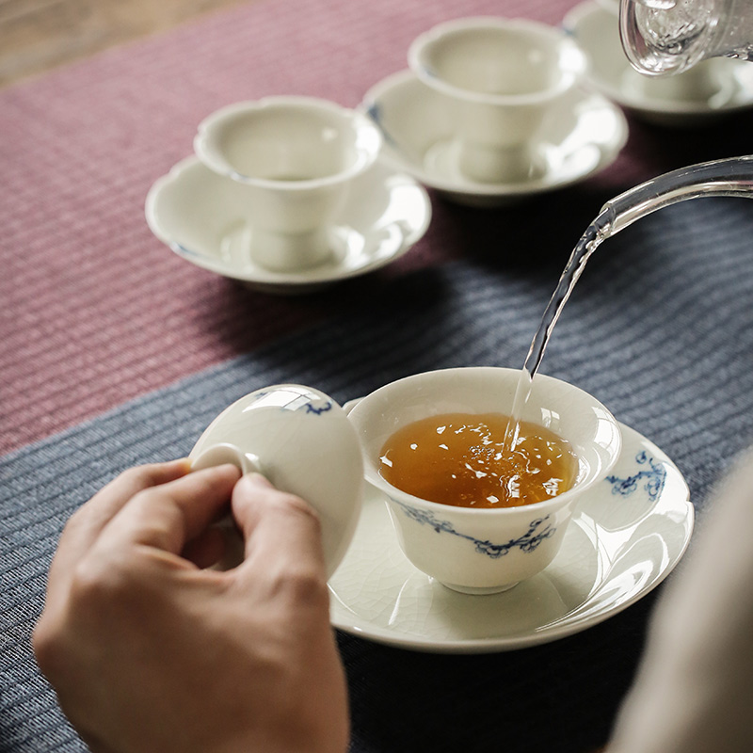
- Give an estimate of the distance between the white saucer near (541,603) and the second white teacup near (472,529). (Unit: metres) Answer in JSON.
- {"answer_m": 0.043}
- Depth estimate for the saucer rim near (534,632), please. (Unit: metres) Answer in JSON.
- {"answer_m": 0.475}
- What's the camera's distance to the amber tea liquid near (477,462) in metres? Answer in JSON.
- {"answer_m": 0.509}
